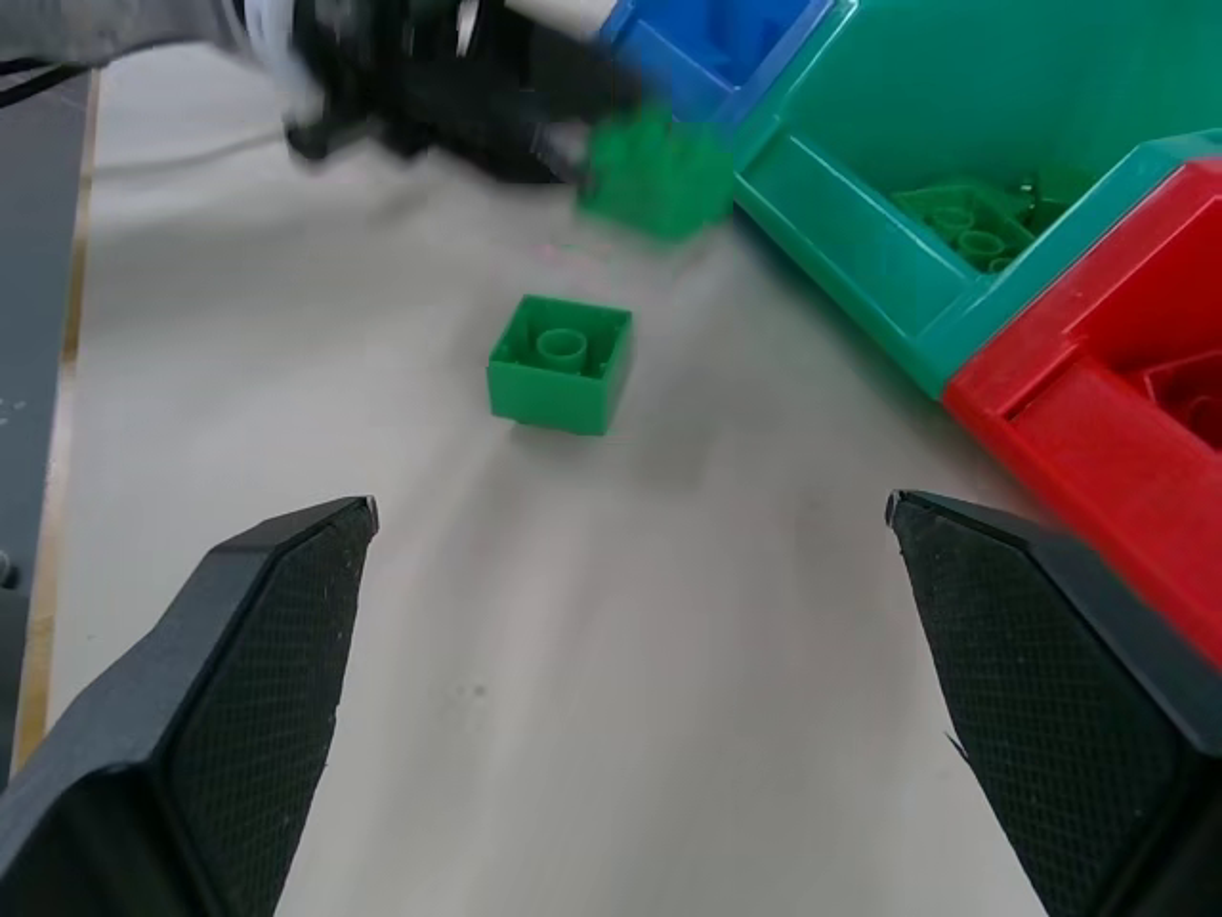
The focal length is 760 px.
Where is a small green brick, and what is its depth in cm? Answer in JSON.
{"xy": [562, 358], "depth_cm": 20.1}
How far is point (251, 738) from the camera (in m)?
0.065
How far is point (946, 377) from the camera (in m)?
0.181
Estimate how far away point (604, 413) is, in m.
0.205
